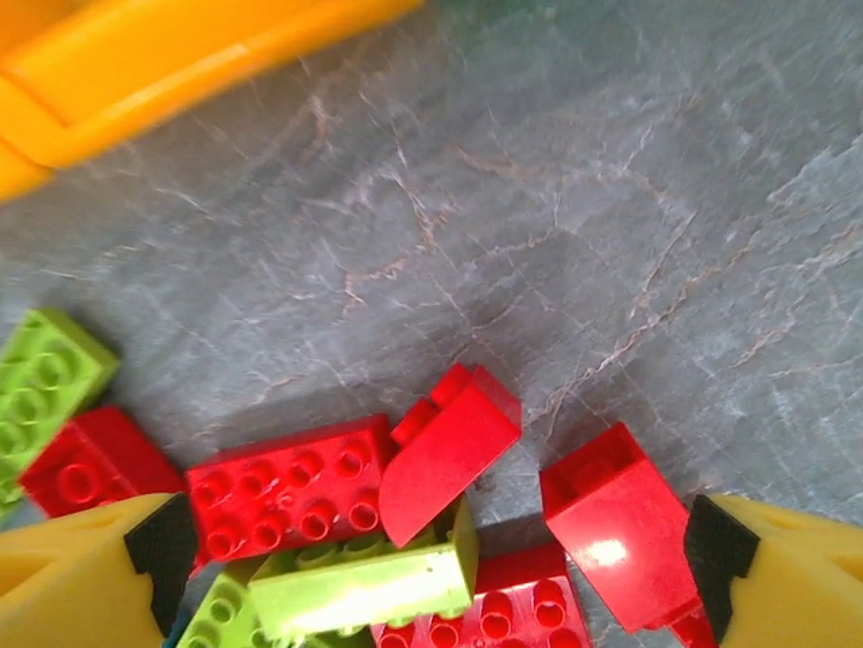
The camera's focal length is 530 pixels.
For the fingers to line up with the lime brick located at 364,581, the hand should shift 21 millimetres left.
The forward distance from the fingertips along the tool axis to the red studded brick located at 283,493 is 54 millimetres.
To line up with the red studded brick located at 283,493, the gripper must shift left.
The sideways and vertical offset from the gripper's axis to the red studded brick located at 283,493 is 48 millimetres left and 47 millimetres down.
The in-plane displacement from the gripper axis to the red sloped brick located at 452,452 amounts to 4 millimetres right and 21 millimetres down.
